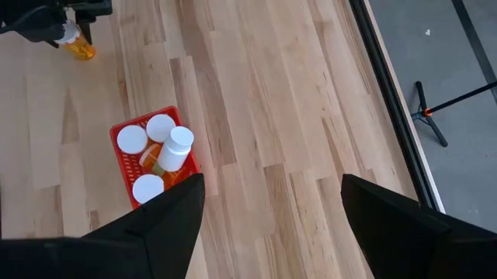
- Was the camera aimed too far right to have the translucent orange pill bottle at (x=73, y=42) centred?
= yes
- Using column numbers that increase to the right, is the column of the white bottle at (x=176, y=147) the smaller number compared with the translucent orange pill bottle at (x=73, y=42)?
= no
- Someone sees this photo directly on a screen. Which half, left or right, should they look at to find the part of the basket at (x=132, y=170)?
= left
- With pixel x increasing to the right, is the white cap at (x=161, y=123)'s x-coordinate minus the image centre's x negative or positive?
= negative
